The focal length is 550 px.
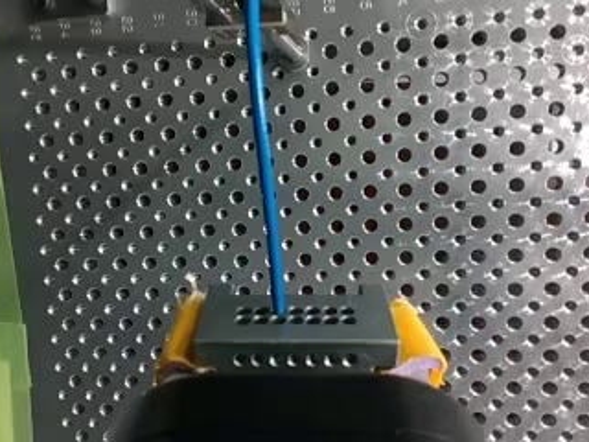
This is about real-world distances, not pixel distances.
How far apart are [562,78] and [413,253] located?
0.402ft

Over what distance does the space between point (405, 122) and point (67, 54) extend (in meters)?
0.208

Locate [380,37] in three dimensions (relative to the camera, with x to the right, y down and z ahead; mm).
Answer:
(48, -102, 312)

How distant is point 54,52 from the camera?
0.341 metres

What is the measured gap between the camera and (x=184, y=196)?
1.121 feet

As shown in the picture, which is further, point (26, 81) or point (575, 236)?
point (26, 81)

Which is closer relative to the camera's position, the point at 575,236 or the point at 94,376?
the point at 575,236

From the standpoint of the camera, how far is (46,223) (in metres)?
0.358

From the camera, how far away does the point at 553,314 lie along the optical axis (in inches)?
12.60

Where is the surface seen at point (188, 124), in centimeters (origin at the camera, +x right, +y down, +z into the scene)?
(-6.4, -5.8, 33.5)

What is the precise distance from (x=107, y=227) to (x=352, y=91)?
0.571 feet

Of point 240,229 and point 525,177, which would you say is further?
point 240,229

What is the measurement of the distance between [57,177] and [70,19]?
9.6 centimetres

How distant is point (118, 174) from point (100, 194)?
0.060 feet

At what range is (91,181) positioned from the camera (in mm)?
349

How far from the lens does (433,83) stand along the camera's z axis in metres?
0.312

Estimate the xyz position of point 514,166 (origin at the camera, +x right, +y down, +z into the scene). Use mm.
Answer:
(122, -30, 312)

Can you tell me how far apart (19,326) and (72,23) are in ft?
0.658

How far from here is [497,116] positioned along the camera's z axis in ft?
1.014

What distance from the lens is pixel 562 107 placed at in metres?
0.306

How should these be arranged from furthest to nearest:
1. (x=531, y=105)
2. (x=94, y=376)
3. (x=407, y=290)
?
(x=94, y=376) → (x=407, y=290) → (x=531, y=105)

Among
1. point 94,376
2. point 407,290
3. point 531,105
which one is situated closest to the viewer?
point 531,105

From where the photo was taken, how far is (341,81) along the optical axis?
12.54 inches
